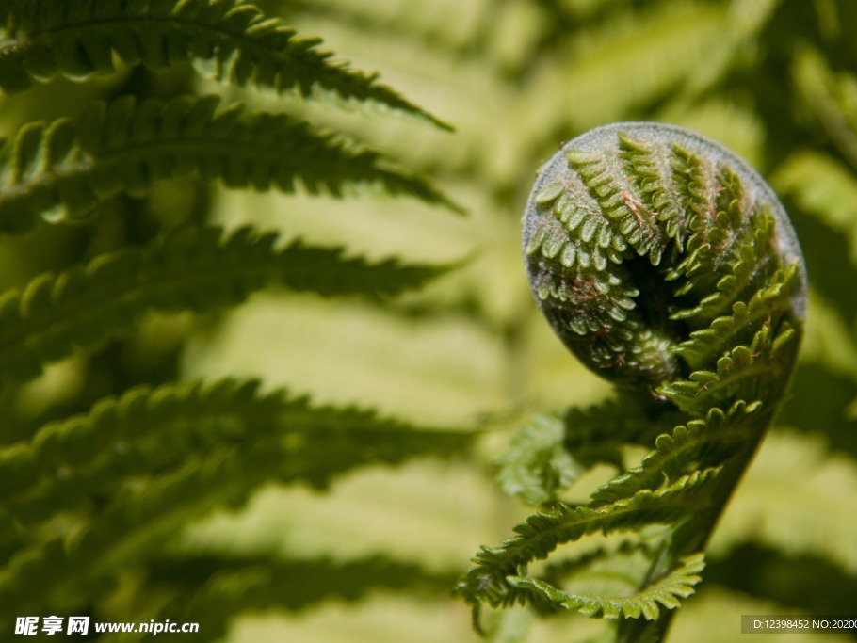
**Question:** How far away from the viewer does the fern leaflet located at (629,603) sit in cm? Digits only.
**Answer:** 15.3

